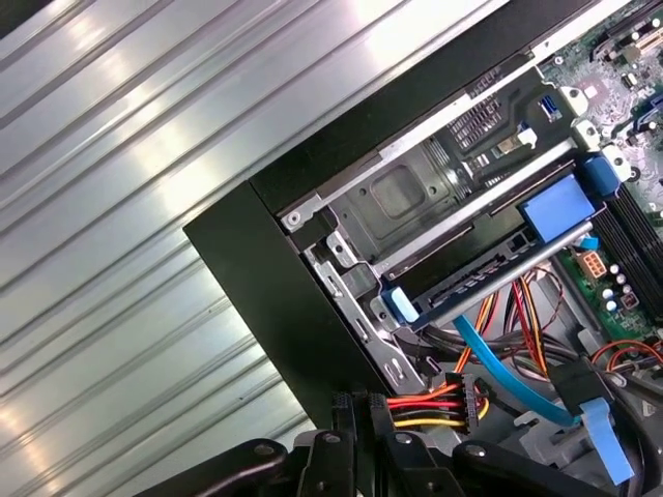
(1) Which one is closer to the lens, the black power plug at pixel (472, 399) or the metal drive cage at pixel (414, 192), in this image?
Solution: the black power plug
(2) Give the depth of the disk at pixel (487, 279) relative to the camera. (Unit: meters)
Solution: 0.195 meters
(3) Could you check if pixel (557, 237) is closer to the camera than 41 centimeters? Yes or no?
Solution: yes
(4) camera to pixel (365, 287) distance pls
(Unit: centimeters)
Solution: 19.3 centimeters
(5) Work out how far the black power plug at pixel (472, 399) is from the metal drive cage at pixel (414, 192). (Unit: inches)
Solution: 8.0 inches
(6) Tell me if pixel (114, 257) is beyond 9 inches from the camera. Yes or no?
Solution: yes
